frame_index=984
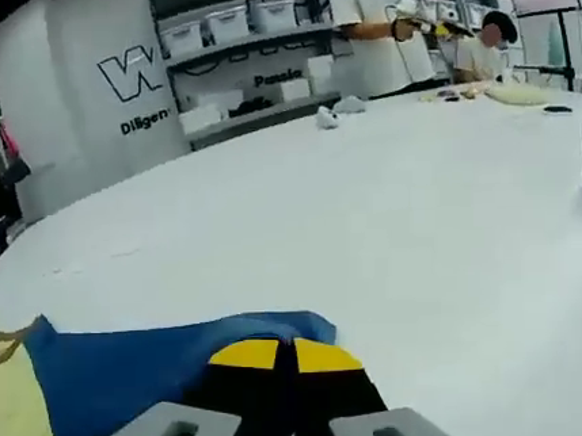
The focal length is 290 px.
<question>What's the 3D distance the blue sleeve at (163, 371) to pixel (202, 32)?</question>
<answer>2.188 m</answer>
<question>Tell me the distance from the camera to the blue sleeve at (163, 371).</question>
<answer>0.171 m</answer>
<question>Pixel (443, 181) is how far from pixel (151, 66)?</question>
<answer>2.561 m</answer>
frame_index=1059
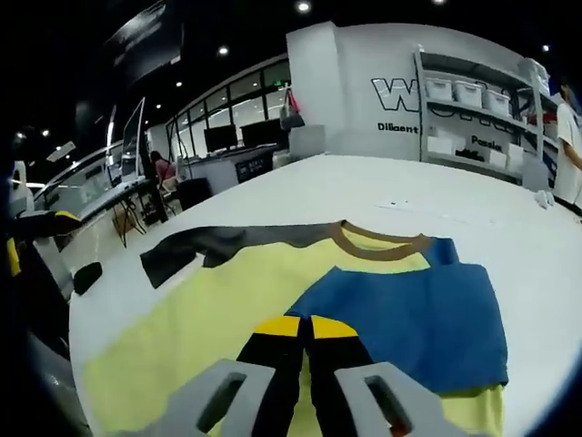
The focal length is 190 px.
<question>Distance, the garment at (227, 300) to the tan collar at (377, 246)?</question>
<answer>0.186 m</answer>
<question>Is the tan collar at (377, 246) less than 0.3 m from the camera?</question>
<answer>yes</answer>
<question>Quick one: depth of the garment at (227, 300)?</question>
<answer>0.173 m</answer>
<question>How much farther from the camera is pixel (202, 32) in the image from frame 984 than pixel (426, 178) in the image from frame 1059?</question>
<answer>1.206 m</answer>
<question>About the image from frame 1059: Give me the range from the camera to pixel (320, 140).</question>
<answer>2.042 m</answer>
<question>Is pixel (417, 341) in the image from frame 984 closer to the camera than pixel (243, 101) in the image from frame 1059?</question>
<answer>yes</answer>
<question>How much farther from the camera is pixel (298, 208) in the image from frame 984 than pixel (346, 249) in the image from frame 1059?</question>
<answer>0.139 m</answer>
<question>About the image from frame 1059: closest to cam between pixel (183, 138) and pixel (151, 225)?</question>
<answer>pixel (151, 225)</answer>
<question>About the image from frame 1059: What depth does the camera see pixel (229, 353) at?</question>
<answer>0.124 m</answer>
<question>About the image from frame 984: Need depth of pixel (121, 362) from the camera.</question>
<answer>0.186 m</answer>
